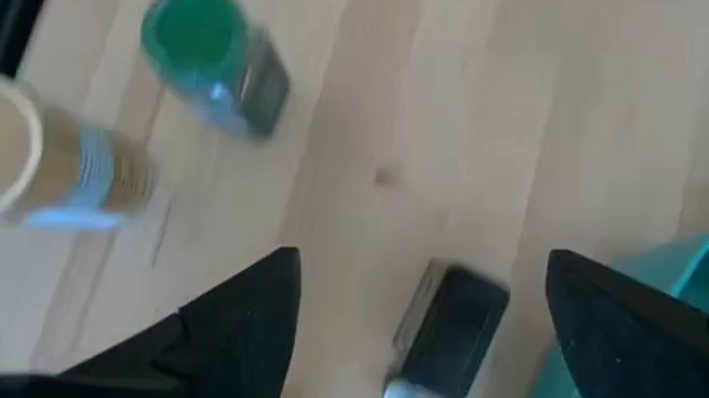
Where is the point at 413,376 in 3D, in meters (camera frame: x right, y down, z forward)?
(0.026, 0.077, 0.223)

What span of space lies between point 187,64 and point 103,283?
0.544ft

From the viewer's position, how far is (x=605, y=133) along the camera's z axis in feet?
1.025

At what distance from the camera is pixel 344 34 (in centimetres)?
32.5

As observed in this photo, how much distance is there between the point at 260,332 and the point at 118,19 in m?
0.316

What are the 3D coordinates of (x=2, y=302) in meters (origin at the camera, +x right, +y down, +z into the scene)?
(-0.209, 0.061, 0.317)

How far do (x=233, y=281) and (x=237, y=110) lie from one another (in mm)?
177

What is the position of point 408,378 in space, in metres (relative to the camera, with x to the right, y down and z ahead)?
(0.024, 0.077, 0.224)

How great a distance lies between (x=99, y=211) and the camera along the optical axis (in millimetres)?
276

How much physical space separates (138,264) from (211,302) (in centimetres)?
26.0

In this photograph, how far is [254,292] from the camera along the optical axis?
8.3 centimetres

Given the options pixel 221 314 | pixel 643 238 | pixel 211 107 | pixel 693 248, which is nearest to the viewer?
pixel 221 314

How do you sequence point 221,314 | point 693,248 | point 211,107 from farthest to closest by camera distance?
point 211,107 > point 693,248 > point 221,314

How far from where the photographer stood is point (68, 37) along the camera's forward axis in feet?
1.090

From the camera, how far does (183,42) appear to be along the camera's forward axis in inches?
8.50

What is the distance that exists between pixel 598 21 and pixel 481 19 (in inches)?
3.00

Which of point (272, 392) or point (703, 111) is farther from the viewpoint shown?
point (703, 111)

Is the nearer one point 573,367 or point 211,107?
point 573,367

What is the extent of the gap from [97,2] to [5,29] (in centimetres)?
5.9

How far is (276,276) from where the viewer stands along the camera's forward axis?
90 millimetres

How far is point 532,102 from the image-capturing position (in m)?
0.316

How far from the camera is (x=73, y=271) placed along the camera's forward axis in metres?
0.316

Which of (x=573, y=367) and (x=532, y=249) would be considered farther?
(x=532, y=249)
